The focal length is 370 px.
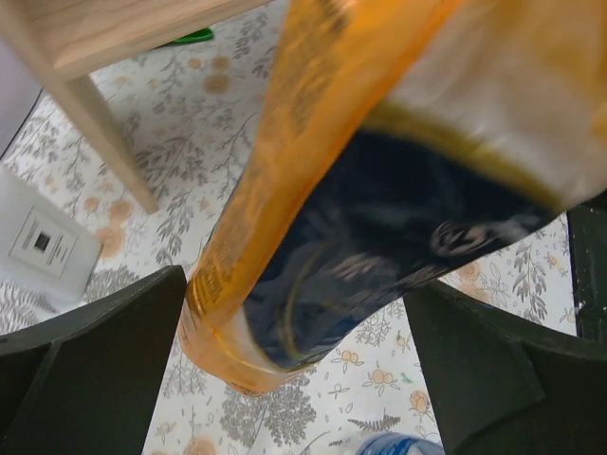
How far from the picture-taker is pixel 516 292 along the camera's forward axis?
400 millimetres

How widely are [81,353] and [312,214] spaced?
0.06m

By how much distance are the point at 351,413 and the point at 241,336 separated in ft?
0.92

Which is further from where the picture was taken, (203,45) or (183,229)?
(203,45)

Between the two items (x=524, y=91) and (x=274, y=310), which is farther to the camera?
(x=274, y=310)

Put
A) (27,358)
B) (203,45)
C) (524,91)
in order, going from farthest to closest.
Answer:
1. (203,45)
2. (27,358)
3. (524,91)

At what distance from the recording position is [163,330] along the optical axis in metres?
0.13

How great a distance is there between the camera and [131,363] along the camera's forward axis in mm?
108

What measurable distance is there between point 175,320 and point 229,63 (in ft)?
1.61

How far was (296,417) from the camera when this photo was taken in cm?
35.2

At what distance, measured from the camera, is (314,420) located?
0.35 m

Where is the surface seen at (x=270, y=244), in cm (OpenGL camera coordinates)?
(-0.5, -0.3, -8.0)

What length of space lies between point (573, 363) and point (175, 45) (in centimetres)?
62.3

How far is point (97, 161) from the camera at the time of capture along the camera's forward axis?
474 millimetres

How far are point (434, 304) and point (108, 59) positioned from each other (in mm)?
273

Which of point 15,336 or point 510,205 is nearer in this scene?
point 510,205

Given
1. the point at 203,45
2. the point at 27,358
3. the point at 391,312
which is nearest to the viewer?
the point at 27,358

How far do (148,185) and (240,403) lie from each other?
10.88 inches

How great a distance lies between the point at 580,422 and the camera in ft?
0.20

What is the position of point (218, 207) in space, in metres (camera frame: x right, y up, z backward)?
(-0.093, 0.029, -0.446)

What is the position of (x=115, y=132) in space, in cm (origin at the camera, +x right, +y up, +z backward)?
(-19.5, 10.7, -39.8)

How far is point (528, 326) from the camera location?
8.5cm

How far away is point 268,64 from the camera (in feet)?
1.77
